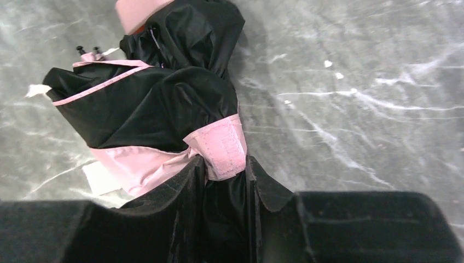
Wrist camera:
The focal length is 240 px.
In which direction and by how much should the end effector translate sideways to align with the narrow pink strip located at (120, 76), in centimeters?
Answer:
5.8 centimeters to the left.
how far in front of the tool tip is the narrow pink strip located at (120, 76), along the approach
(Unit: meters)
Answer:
Approx. 0.023 meters.
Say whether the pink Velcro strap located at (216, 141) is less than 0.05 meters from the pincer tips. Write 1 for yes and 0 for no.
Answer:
1
